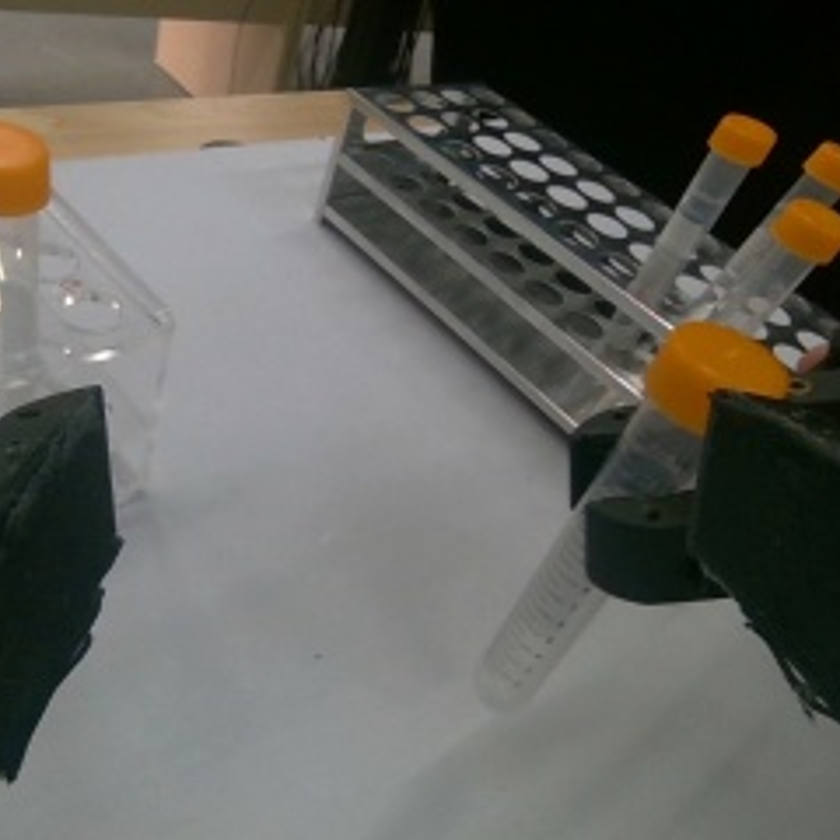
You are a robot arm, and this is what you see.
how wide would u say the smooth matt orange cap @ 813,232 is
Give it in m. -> The smooth matt orange cap @ 813,232: about 0.021 m.
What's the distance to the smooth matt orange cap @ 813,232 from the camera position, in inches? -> 9.4 in, roughly.
